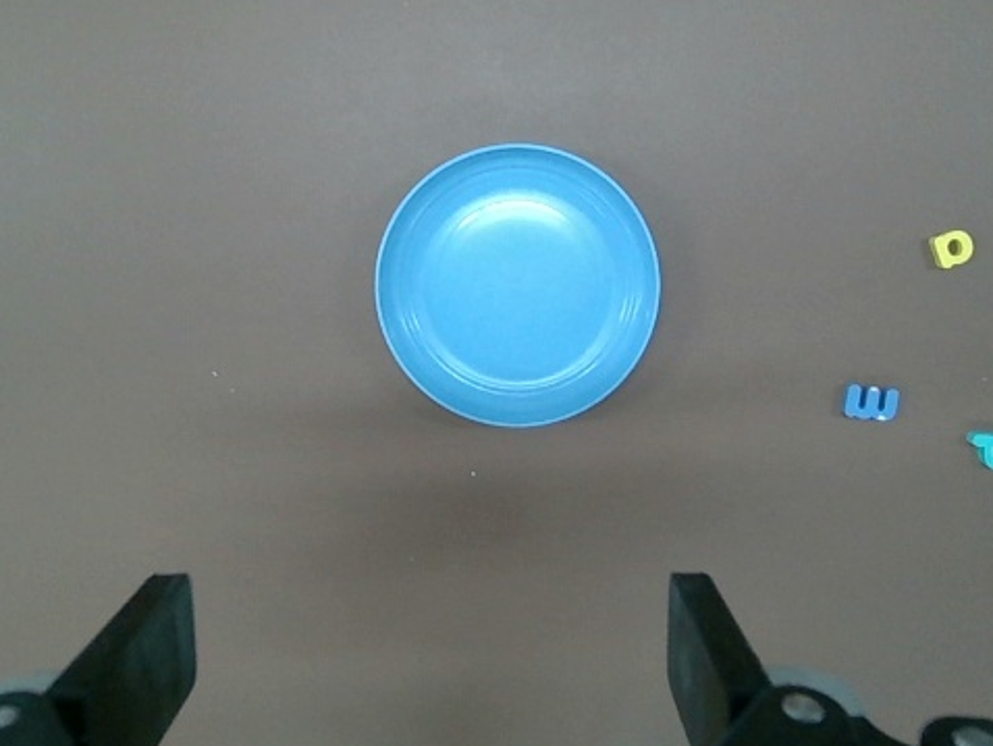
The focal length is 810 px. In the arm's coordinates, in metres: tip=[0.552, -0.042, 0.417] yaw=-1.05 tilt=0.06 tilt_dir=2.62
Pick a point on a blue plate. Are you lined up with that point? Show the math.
Blue plate: at (516, 267)
Spot straight below the gripper: (502, 303)
Error right in the image ~ 0.010 m
Error up in the image ~ 0.026 m
Image right, in the arm's axes = (cos(yaw), sin(yaw)) = (cos(-1.05), sin(-1.05)) = (0.498, -0.867)
Image up, in the arm's axes = (-sin(yaw), cos(yaw)) = (0.867, 0.498)
Move = error right * image right + error up * image up = 0.010 * (0.498, -0.867) + 0.026 * (0.867, 0.498) = (0.028, 0.004) m
New position = tip + move = (0.552, -0.042) + (0.028, 0.004) = (0.580, -0.038) m
Length of the move = sqrt(0.028**2 + 0.004**2) = 0.028 m
Lined up (within 0.02 m)? 0.028 >= 0.02, so no
